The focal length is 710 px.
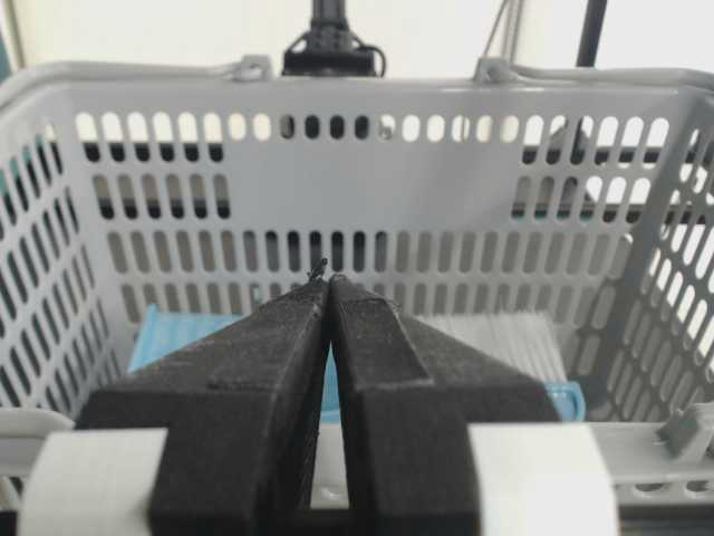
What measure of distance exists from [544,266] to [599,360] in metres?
0.084

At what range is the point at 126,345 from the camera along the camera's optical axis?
522 mm

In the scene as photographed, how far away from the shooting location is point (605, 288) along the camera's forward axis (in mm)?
508

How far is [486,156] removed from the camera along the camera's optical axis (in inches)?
17.87

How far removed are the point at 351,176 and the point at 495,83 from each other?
4.17 inches

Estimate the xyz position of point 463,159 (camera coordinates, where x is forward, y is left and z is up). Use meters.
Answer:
(0.455, -0.076, 0.067)

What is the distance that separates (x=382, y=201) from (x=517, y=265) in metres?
0.109

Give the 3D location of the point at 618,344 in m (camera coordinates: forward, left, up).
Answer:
(0.505, -0.195, -0.058)

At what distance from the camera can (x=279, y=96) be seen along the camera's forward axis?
0.412 m

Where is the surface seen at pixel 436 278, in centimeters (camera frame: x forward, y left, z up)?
(50.2, -6.6, -1.1)

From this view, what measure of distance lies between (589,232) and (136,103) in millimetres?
307

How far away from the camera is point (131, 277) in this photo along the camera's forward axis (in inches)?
19.61

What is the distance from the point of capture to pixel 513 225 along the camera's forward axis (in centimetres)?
48.3

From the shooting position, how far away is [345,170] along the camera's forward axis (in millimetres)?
455

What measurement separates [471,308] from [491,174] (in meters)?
0.105

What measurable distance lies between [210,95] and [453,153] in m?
0.155

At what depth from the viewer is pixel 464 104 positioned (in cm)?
42.2

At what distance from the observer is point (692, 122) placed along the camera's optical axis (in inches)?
16.73
